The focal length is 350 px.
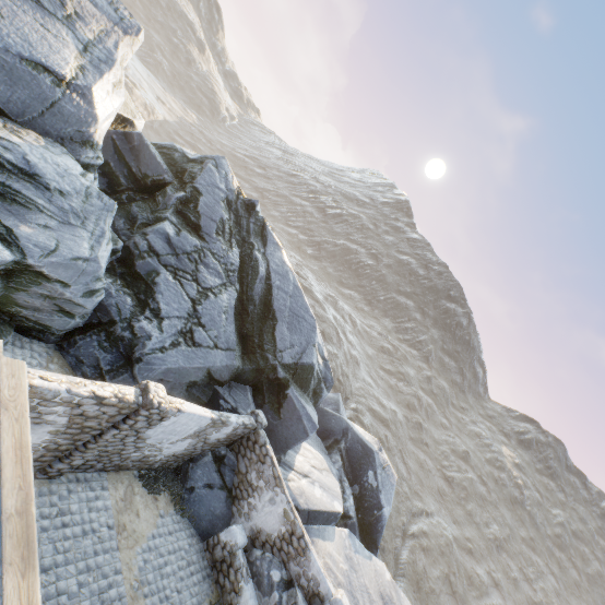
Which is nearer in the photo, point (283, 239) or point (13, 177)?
point (13, 177)

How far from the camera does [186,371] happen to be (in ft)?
40.5

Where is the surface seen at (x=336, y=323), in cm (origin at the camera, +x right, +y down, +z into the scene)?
(517, 313, 5147)

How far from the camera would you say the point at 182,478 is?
12416 millimetres

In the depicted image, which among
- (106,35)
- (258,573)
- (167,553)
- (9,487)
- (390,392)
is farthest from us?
(390,392)

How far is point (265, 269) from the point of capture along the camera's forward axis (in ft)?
56.8

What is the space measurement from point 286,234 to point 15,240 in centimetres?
7100

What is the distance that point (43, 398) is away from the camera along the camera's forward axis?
20.7ft

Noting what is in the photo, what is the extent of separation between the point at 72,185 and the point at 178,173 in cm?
745

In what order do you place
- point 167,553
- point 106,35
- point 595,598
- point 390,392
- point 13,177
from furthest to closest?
point 595,598 → point 390,392 → point 106,35 → point 167,553 → point 13,177

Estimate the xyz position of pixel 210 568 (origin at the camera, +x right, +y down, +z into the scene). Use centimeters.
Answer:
(-296, 859, 1153)

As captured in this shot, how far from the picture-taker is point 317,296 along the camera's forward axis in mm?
46948

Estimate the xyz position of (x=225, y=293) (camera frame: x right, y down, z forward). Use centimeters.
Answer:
(-321, -40, 1486)

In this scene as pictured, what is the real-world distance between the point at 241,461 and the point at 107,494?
4.66m

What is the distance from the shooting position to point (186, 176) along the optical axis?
16.9 metres

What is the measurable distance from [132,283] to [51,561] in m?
7.86

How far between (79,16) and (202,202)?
24.0 ft

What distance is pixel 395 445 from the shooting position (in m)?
43.6

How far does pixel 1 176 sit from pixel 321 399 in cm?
1719

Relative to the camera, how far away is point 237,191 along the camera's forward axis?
18386mm

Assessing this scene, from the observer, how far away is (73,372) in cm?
1109

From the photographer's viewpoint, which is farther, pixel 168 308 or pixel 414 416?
pixel 414 416

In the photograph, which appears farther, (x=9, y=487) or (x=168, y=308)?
(x=168, y=308)
